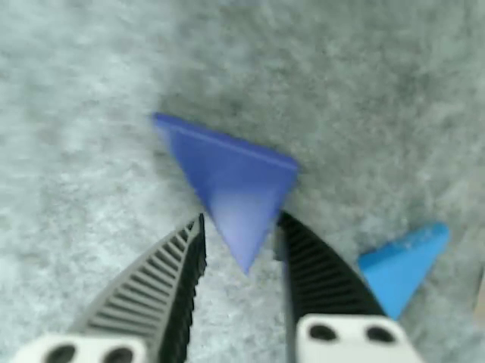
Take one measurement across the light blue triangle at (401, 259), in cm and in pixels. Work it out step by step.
True span ~ 2.0 cm
Edge pixels: (381, 246), (425, 275)
Span in pixels = sqrt((425 - 381)**2 + (275 - 246)**2) = 53 px
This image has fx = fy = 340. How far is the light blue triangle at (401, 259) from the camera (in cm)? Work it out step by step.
Depth = focal length * true span / span in pixels = 340 * 2.0 / 53 = 12.8 cm
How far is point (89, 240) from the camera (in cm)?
12.8
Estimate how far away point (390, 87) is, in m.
0.108
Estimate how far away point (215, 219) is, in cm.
12.0
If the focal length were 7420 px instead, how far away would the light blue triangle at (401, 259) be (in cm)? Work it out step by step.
Depth = focal length * true span / span in pixels = 7420 * 2.0 / 53 = 280.0 cm
